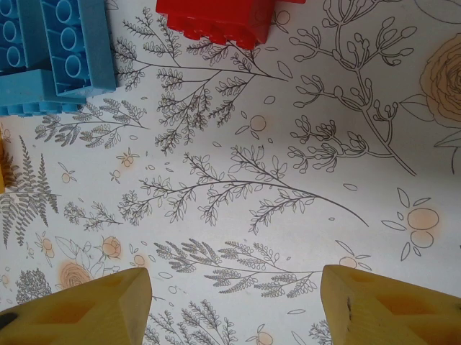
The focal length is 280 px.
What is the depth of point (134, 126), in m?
0.187
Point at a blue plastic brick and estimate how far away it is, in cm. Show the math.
Position in the image: (75, 24)
Endpoints: (49, 50), (109, 42)
Size in pixels = √((109 - 49)² + (50 - 42)²) = 61 px
True size ≈ 3.6 cm
Depth = focal length × true size / size in pixels = 280 × 3.6 / 61 = 16.5 cm
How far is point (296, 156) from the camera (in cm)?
15.1
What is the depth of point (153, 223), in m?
0.193
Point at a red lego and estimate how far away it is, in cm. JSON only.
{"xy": [223, 21], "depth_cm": 12.2}
